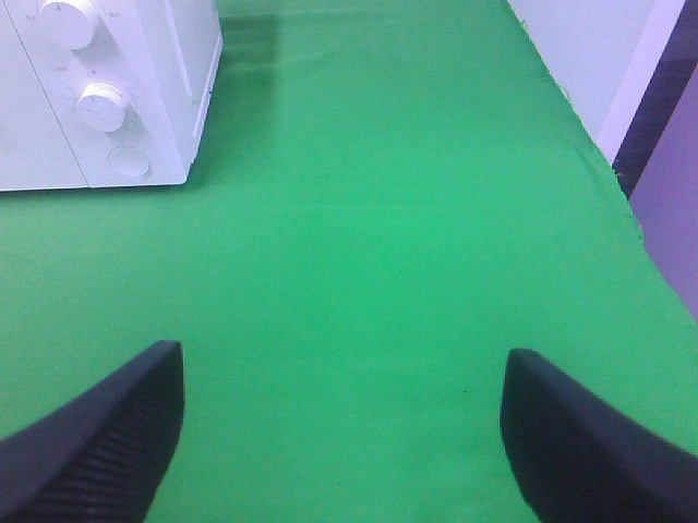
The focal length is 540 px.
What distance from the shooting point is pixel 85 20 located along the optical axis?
39.2 centimetres

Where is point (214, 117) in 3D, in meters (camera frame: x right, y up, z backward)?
(-0.154, 0.142, -0.625)

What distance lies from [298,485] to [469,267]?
0.22m

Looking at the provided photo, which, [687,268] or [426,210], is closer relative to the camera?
[426,210]

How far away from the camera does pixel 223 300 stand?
0.44m

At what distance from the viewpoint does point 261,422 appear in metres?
0.37

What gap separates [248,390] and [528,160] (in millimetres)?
361

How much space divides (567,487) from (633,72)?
534 mm

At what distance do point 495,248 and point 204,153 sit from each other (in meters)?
0.32

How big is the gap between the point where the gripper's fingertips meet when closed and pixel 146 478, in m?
0.04

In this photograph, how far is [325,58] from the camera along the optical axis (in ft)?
2.34

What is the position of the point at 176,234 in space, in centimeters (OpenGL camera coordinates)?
(-15.7, 0.6, -49.7)

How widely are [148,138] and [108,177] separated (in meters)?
0.06

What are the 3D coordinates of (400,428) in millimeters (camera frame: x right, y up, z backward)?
(34, -125, -364)

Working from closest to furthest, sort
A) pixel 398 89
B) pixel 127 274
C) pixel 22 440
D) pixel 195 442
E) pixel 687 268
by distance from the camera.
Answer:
pixel 22 440 → pixel 195 442 → pixel 127 274 → pixel 398 89 → pixel 687 268

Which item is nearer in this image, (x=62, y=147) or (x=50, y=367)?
(x=50, y=367)

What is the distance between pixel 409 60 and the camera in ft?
2.31

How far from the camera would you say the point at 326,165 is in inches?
22.10

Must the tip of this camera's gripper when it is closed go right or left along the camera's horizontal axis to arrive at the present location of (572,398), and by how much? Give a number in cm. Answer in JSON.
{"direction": "right", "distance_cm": 3.9}

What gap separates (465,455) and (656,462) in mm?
296

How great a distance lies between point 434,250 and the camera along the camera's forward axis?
0.48 m

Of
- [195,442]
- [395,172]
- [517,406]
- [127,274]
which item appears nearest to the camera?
[517,406]

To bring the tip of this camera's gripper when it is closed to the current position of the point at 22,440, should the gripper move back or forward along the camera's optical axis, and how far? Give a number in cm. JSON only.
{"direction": "back", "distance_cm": 4.3}

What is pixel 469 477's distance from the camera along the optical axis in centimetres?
34.2

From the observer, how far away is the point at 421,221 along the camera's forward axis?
1.644 feet

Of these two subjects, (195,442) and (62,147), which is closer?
(195,442)

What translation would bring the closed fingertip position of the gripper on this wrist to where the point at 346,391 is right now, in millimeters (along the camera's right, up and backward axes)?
(-2, -75, -264)
